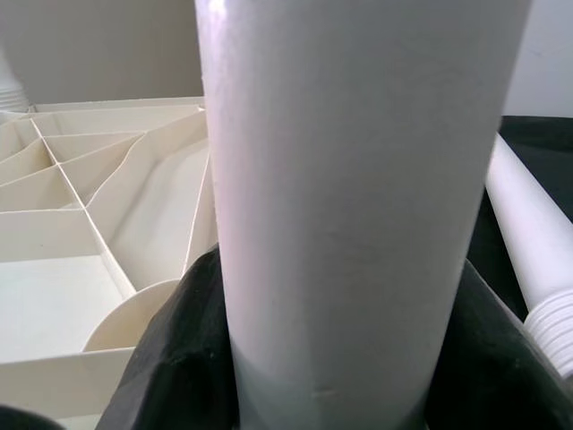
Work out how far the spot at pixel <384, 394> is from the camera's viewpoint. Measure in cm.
5 cm.
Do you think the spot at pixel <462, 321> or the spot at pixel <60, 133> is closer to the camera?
The spot at pixel <462, 321>.
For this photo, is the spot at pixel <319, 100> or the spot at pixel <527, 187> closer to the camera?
The spot at pixel <319, 100>.
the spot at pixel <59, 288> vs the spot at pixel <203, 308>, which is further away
The spot at pixel <59, 288>.
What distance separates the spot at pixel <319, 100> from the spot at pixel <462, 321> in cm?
4 cm.
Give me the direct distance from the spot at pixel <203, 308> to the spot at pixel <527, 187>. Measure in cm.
28 cm.
